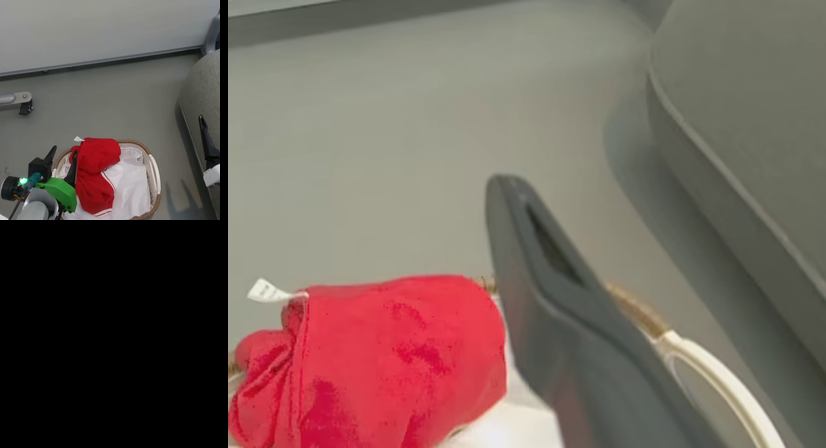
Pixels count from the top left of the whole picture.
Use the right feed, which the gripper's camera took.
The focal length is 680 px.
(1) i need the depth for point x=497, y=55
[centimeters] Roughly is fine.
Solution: Maybe 76cm.
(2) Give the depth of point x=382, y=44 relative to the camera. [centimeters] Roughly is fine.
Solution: Estimated at 72cm.
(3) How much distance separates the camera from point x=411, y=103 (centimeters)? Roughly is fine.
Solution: That's 68cm.
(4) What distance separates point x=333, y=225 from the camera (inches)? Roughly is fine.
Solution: 22in.
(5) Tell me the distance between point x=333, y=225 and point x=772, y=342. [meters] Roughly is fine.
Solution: My estimate is 0.38m.
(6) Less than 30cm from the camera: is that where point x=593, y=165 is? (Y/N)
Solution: N
